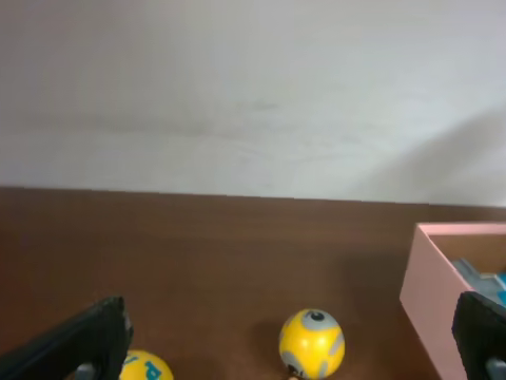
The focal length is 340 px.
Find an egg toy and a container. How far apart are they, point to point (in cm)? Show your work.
Egg toy: pixel (312, 343), depth: about 27.8 cm
Container: pixel (436, 290), depth: about 32.4 cm
Difference in the image plane: about 12.4 cm
Depth difference = 32.4 - 27.8 = 4.6 cm
Distance = sqrt(difference in the image plane^2 + depth difference^2) = sqrt(12.4^2 + 4.6^2) = 13.2 cm
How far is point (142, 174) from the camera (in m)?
0.627
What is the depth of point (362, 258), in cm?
48.0
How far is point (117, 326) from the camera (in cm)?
8.9
